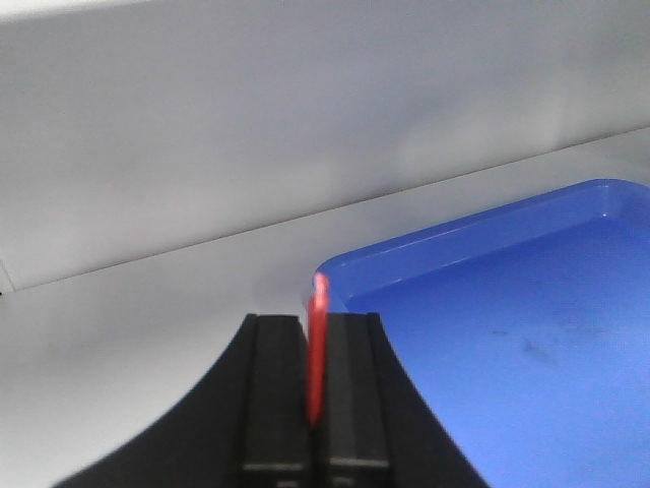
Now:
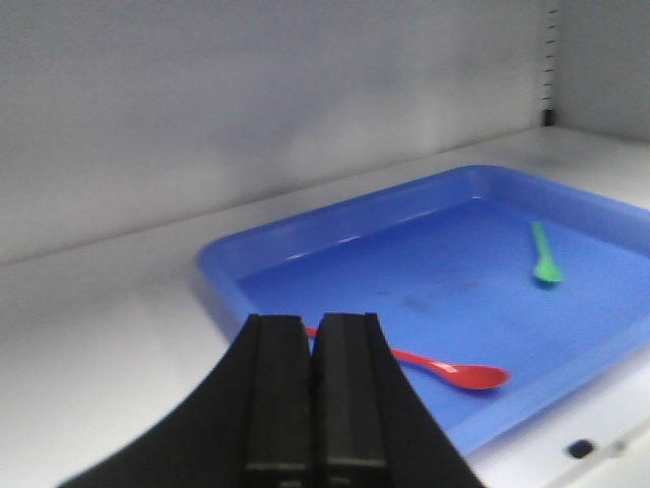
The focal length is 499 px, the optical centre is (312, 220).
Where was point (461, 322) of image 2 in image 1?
[587, 379]
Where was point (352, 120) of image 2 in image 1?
[468, 117]
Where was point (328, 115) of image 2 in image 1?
[442, 113]
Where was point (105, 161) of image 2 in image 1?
[223, 165]
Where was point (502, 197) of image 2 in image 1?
[635, 219]
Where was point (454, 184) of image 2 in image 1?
[581, 201]
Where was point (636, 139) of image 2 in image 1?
out of view
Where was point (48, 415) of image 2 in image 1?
hidden
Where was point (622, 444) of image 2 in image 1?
out of view
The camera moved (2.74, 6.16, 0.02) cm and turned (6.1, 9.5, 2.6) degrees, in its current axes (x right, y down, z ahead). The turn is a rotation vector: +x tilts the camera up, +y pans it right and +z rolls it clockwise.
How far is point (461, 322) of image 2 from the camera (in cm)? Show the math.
Match in image 1: (587, 379)
Lens distortion: small
With the camera's turn undone = (587, 379) rotated by (-6.1, -9.5, -2.6) degrees = (503, 415)
Disparity in y = 415 - 322 = 93 px
Pixels from centre = 415 - 220 = 195 px
Depth = (focal length × move down - pixels from centre × move ahead) / disparity = (499 × 6.16 - 195 × 0.02) / 93 = (3073.84 - 3.9) / 93 = 3069.94 / 93 = 33.0 cm
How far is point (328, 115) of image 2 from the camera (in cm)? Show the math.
Match in image 1: (442, 113)
Lens distortion: small
With the camera's turn undone = (442, 113) rotated by (-6.1, -9.5, -2.6) degrees = (352, 166)
Disparity in y = 166 - 115 = 51 px
Pixels from centre = 166 - 220 = -54 px
Depth = (focal length × move down - pixels from centre × move ahead) / disparity = (499 × 6.16 - (-54) × 0.02) / 51 = (3073.84 - (-1.08)) / 51 = 3074.92 / 51 = 60.3 cm
